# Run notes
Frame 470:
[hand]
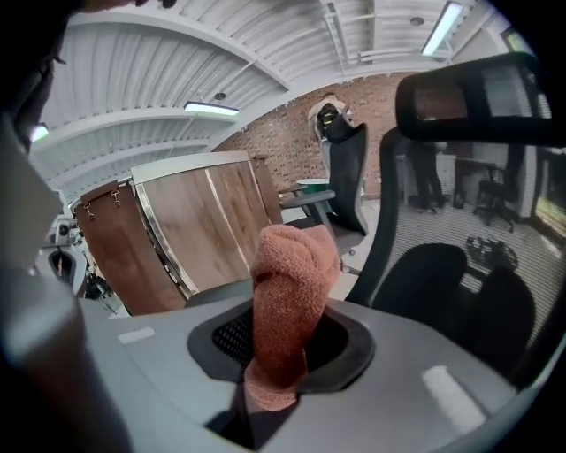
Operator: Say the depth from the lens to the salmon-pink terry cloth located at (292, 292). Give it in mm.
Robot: The salmon-pink terry cloth located at (292, 292) appears at a camera distance of 67 millimeters.
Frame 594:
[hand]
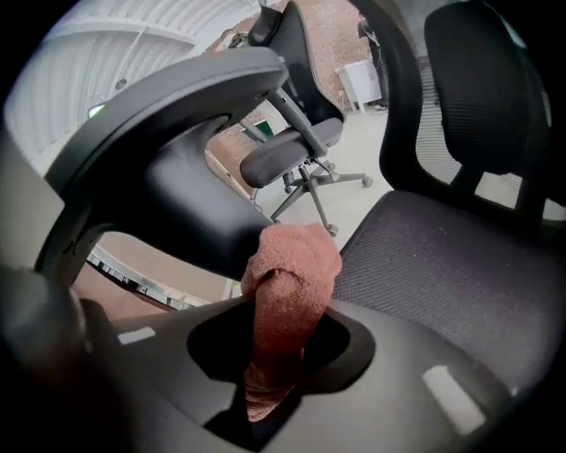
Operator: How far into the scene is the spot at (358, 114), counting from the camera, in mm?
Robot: The camera is separated from the spot at (358, 114) by 1613 millimeters.
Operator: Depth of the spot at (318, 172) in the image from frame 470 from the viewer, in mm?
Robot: From where the picture was taken, the spot at (318, 172) in the image from frame 470 is about 2678 millimeters away.
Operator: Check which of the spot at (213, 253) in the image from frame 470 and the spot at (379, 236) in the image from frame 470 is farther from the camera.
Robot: For the spot at (213, 253) in the image from frame 470 versus the spot at (379, 236) in the image from frame 470, the deeper object is the spot at (213, 253) in the image from frame 470.
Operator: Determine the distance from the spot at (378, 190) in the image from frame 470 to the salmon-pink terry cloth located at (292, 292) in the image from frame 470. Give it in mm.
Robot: The estimated distance from the salmon-pink terry cloth located at (292, 292) in the image from frame 470 to the spot at (378, 190) in the image from frame 470 is 2967 millimeters.
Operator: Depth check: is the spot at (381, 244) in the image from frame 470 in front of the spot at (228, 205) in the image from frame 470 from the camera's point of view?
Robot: Yes.
